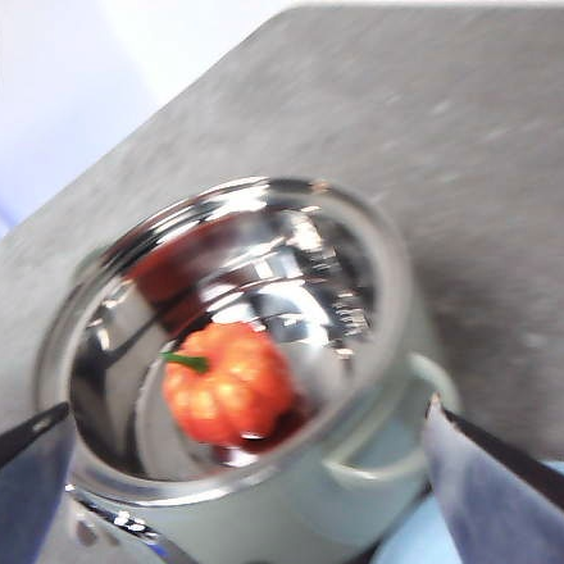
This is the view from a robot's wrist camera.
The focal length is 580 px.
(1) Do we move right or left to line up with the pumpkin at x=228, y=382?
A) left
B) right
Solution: A) left
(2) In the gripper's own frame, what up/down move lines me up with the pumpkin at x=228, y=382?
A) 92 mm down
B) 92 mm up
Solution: A) 92 mm down
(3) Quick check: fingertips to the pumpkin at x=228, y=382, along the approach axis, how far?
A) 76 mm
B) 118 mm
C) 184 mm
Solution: C) 184 mm
